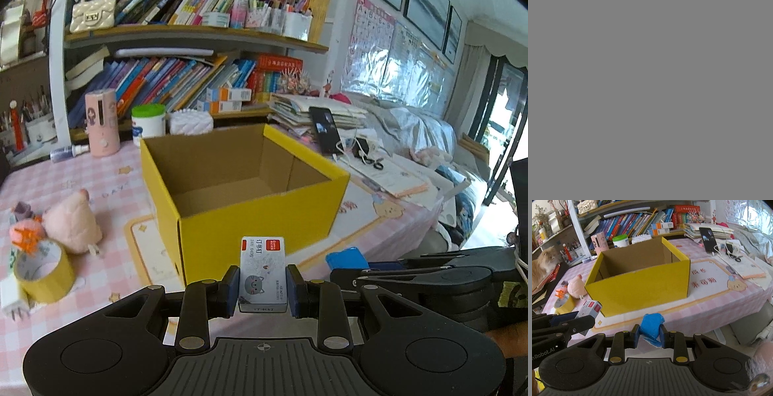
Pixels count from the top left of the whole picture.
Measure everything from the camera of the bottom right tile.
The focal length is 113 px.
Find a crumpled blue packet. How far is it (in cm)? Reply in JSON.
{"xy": [651, 326], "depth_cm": 13.5}
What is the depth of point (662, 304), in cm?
30.3
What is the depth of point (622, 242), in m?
0.568
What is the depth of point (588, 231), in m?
0.570
